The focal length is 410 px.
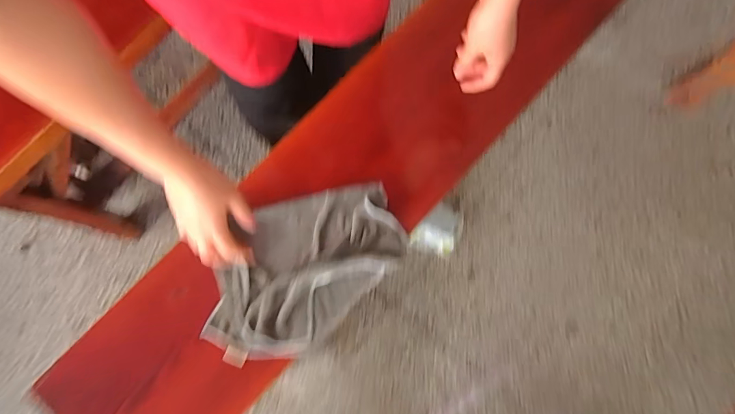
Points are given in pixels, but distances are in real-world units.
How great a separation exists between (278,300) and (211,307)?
0.09 metres

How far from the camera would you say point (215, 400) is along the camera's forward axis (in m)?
0.52

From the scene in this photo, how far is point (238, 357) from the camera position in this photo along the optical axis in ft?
1.67

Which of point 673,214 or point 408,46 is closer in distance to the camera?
point 408,46

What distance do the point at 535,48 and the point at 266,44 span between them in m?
0.39

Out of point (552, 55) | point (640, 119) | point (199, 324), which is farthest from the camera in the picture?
point (640, 119)

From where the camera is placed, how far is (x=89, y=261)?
1.00 meters

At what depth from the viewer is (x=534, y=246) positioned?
97.8 centimetres

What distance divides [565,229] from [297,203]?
28.25 inches

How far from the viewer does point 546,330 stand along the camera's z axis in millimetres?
938

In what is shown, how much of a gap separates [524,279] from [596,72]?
0.56 m

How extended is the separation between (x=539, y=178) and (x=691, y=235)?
362 mm

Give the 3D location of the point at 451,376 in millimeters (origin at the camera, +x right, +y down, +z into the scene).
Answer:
(189, 382, 922)

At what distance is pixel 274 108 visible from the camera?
2.367 ft

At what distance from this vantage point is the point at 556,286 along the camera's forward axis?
0.96 meters

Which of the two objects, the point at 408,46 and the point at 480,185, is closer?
the point at 408,46

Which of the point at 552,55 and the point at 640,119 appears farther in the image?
the point at 640,119

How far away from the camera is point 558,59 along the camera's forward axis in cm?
59.9

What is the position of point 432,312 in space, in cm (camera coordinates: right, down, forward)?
(15.2, 24.8, 95.9)

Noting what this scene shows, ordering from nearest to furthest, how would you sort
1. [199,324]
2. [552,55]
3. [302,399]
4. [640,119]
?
[199,324], [552,55], [302,399], [640,119]

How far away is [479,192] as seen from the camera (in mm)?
1012

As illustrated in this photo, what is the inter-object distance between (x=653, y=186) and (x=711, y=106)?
0.765ft

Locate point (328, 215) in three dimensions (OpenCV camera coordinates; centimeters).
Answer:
(-5.4, 1.2, 55.6)
